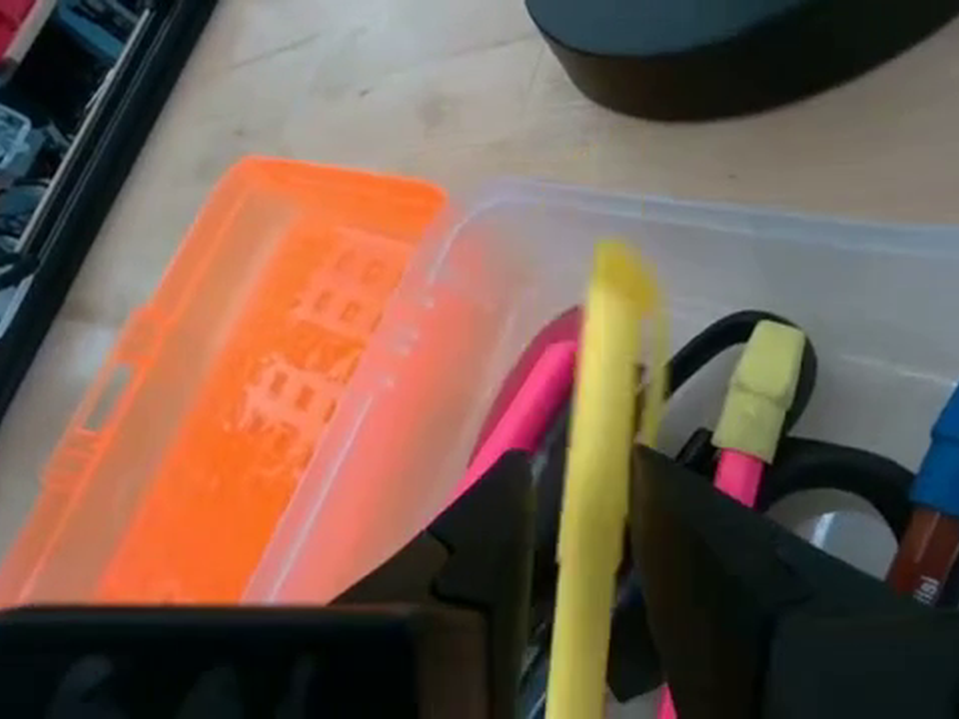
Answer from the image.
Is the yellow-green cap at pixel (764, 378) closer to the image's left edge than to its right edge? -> no
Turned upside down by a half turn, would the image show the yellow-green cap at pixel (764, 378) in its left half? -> yes
